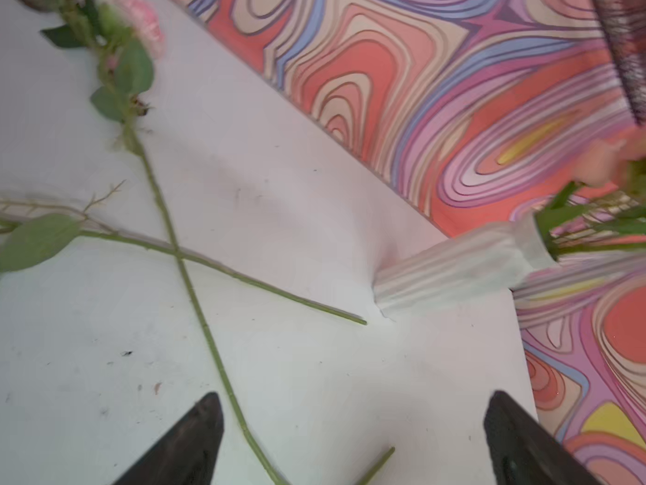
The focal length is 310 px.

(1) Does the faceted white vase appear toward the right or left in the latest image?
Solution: Right.
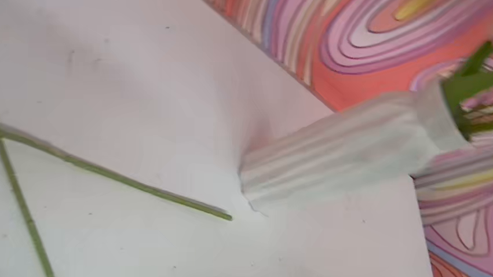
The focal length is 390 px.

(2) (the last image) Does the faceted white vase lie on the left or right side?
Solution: Right.
